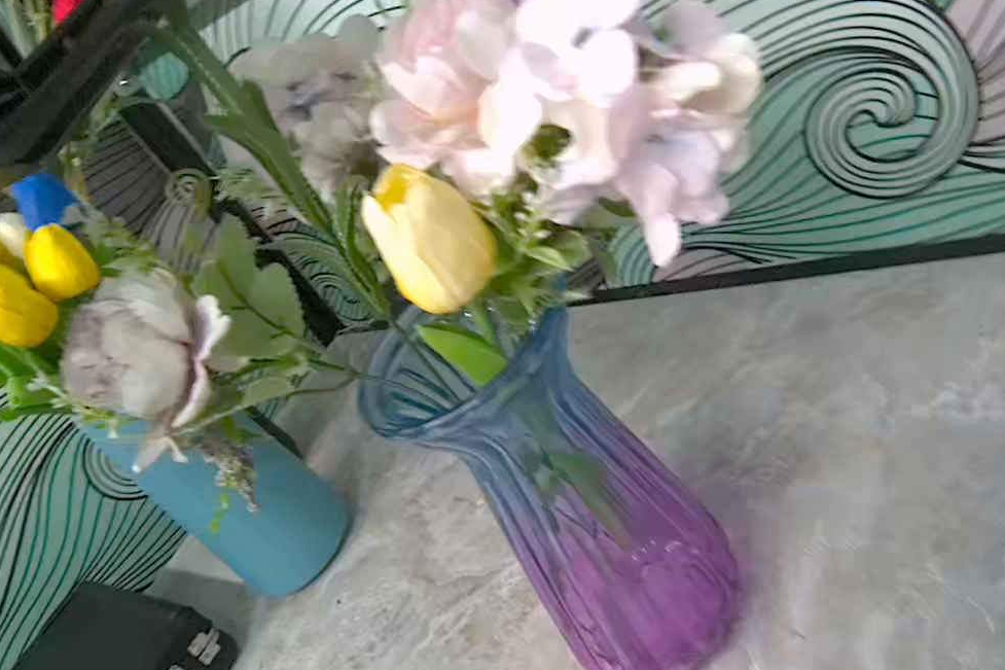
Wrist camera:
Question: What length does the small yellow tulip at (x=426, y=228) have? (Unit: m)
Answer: 0.042

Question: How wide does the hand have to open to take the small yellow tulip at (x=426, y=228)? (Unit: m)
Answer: 0.029

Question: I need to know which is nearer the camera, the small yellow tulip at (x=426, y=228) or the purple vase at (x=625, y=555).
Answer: small yellow tulip

